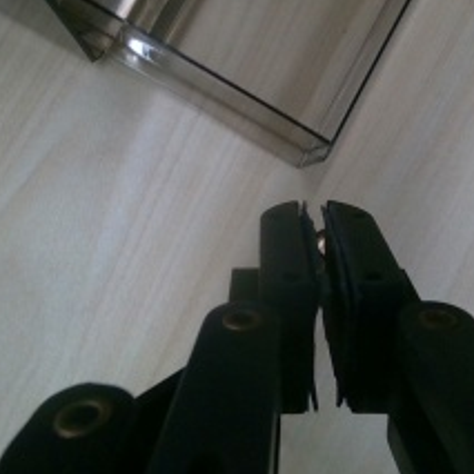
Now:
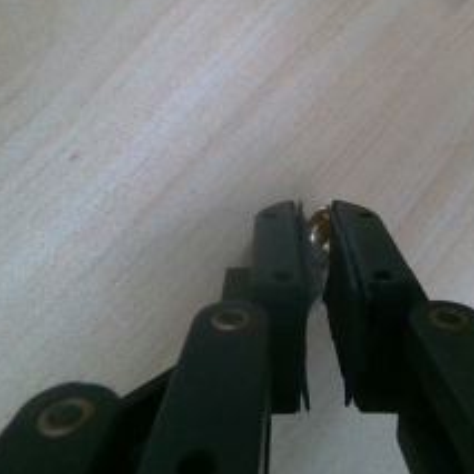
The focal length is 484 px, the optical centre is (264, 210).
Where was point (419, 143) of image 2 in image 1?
hidden
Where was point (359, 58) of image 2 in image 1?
[248, 261]
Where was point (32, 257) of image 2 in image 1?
hidden
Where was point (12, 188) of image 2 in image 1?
hidden
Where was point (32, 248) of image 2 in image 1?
hidden
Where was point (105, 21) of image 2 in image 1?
[71, 300]
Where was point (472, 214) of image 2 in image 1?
hidden
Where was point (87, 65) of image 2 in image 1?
[70, 333]
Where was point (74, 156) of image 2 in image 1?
hidden
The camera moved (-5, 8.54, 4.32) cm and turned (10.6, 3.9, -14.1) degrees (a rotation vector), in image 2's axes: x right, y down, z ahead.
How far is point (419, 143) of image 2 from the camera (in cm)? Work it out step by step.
Match in image 1: hidden, so can't triangulate
Depth by eye ≈ 12.4 cm
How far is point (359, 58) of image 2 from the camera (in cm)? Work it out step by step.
Match in image 1: (248, 261)
Lens distortion: small
With the camera's turn undone = (248, 261) rotated by (-10.6, -3.9, 14.1) degrees = (190, 344)
Shift in y = 344 - 58 = 286 px
Pixels from centre = 344 - 210 = 134 px
Depth = (focal length * move down - pixels from centre * move ahead) / shift = (484 * 8.54 - 134 * 4.32) / 286 = (4133.36 - 578.88) / 286 = 3554.48 / 286 = 12.4 cm
